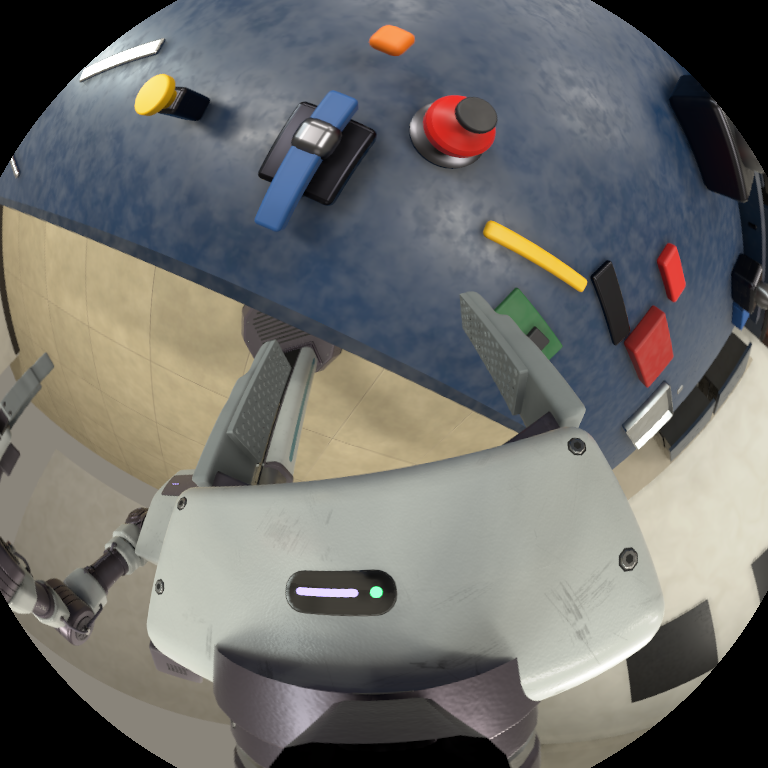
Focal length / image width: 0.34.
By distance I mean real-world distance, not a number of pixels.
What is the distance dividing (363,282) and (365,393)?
132.6cm

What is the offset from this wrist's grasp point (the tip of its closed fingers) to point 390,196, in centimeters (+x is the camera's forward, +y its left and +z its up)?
(20.3, -1.9, 27.1)

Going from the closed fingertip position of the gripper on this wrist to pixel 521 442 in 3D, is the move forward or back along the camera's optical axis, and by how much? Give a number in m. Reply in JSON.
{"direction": "back", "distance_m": 0.096}

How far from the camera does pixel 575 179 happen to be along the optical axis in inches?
11.71

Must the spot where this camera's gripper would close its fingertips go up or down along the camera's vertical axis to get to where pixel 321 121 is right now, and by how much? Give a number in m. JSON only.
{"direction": "up", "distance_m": 0.296}

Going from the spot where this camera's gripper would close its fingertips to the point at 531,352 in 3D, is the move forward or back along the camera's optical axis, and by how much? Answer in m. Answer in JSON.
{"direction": "back", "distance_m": 0.062}

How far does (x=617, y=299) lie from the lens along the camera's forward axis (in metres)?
0.439

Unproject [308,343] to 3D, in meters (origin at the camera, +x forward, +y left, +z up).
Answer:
(1.184, 0.353, 0.189)

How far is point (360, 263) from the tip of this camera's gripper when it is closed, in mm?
329

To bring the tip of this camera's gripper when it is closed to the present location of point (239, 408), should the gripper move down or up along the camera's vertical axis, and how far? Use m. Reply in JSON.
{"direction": "down", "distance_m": 0.039}

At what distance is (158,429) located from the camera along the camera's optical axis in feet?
6.212

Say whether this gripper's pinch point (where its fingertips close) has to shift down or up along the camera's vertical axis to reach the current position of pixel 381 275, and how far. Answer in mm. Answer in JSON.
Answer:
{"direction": "up", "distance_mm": 161}

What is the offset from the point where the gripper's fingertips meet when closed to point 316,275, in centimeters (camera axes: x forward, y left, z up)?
(28.2, 11.0, 16.2)

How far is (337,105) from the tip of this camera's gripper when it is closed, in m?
0.324

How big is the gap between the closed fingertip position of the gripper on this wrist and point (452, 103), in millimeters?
342

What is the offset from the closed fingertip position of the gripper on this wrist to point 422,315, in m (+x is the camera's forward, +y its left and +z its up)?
(0.345, -0.082, 0.102)

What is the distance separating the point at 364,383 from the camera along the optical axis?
1687 millimetres

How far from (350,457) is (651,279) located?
2254 millimetres

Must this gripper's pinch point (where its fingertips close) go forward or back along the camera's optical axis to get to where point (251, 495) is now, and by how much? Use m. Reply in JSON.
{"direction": "back", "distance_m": 0.093}

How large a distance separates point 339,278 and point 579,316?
550mm
